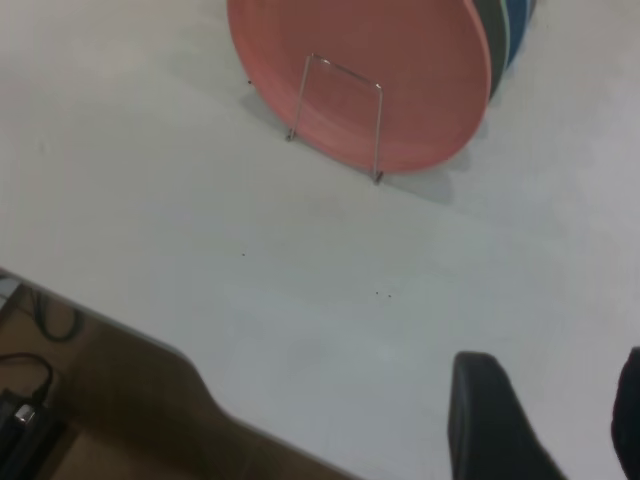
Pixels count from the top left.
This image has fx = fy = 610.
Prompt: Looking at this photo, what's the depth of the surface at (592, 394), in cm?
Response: approx. 42.8 cm

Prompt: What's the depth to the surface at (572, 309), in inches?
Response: approx. 18.0 in

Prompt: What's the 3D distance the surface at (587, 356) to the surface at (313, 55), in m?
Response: approx. 0.296 m

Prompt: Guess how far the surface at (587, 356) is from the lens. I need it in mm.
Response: approx. 440 mm

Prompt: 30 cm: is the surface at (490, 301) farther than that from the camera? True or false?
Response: true

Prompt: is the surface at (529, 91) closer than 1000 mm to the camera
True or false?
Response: true

